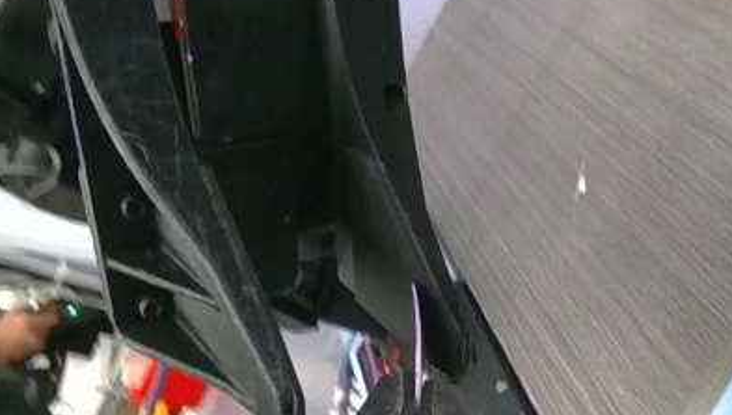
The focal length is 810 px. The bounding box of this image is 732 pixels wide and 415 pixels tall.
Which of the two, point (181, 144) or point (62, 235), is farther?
point (62, 235)

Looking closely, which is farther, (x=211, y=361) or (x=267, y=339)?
(x=211, y=361)

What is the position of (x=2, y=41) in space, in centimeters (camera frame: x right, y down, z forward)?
(-11.7, -5.3, 27.9)

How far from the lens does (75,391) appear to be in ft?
4.626

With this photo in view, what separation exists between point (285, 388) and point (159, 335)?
61 mm

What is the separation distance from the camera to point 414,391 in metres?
0.131

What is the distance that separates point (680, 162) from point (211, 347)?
0.263m

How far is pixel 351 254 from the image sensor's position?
243 mm

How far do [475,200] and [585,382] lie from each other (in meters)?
0.191

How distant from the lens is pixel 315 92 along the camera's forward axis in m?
0.245

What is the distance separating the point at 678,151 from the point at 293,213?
224mm

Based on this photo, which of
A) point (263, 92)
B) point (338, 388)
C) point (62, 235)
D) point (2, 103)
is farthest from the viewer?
point (62, 235)

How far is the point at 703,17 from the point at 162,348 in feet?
1.056

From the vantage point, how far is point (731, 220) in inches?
13.37

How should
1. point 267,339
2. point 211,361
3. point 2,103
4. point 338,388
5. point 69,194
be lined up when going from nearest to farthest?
point 267,339
point 211,361
point 2,103
point 69,194
point 338,388

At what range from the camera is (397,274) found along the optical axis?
0.218 meters

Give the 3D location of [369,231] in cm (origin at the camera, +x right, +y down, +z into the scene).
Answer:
(0.1, 0.7, 23.0)

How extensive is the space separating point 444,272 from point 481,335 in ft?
0.937

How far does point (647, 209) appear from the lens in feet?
1.284

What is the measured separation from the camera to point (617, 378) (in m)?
0.365

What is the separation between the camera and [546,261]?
0.450m

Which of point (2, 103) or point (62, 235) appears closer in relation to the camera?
point (2, 103)

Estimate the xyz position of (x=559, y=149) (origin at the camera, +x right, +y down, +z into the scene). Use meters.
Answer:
(0.116, -0.034, 0.481)
